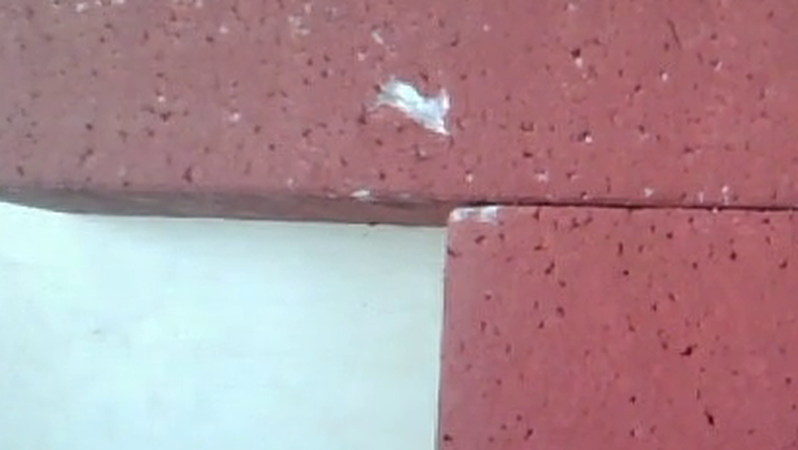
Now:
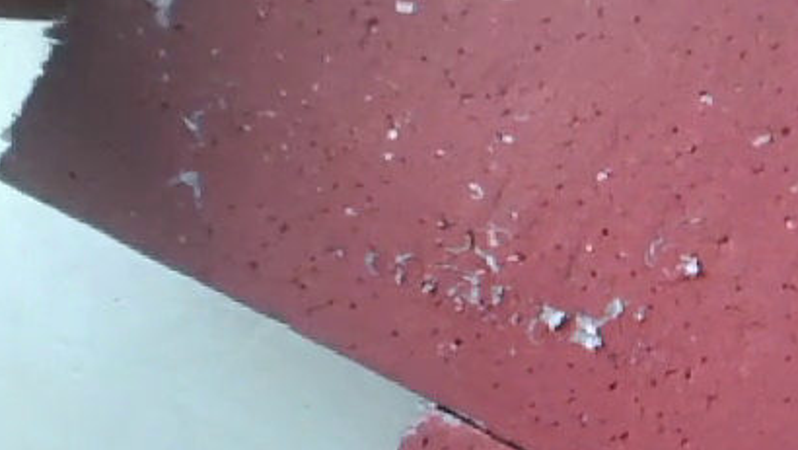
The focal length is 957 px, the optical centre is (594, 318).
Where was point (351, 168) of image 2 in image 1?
out of view
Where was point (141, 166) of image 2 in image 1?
out of view
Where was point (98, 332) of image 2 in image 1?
out of view
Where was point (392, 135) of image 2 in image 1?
out of view
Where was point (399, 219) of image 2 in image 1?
out of view
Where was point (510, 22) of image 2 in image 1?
out of view
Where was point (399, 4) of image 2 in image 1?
out of view
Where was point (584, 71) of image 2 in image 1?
out of view
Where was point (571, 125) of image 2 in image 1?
out of view
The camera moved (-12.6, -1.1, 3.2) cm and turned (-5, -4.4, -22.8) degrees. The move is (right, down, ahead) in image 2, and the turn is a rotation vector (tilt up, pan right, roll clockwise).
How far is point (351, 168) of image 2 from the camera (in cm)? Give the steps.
Match in image 1: out of view, so can't triangulate
Depth by eye ~ 20.9 cm
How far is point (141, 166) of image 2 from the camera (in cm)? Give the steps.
Match in image 1: out of view, so can't triangulate
Depth by eye ~ 22.0 cm
